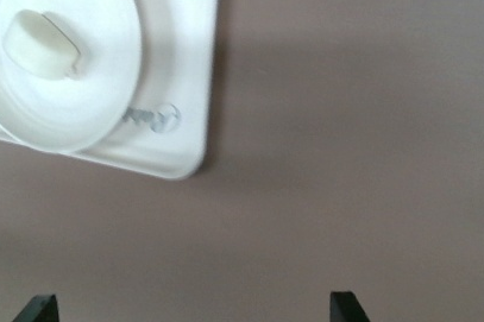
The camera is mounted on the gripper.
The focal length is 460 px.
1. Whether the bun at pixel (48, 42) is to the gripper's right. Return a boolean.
false
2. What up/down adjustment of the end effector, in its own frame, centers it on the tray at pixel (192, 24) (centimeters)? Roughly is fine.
The up/down move of the end effector in its own frame that lines it up with the tray at pixel (192, 24) is 12 centimeters up.
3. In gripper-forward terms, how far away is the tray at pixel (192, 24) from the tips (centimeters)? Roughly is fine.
The forward distance from the fingertips along the gripper's pointing direction to the tray at pixel (192, 24) is 23 centimeters.
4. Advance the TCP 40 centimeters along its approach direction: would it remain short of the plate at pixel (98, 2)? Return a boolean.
false
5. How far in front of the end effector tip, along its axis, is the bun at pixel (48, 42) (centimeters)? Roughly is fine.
The approach-axis offset between the TCP and the bun at pixel (48, 42) is 25 centimeters.
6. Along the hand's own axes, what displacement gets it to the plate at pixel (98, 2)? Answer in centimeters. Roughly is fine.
In the tool frame, the offset from the fingertips to the plate at pixel (98, 2) is 10 centimeters left, 15 centimeters up and 26 centimeters forward.
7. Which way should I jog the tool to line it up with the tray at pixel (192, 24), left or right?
From the hand's current position, the tray at pixel (192, 24) is to the left.
